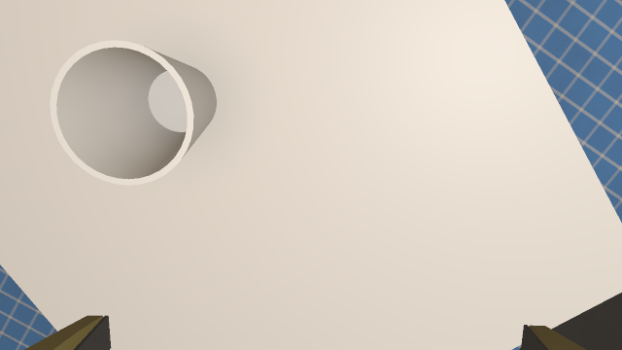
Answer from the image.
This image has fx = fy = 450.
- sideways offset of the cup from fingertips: 112 millimeters to the left
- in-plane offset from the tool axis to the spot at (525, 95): 133 millimeters to the right, then 54 millimeters up
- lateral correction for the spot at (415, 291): Right
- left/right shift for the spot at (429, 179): 75 millimeters to the right
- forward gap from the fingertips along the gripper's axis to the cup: 166 millimeters
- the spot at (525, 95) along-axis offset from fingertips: 195 millimeters
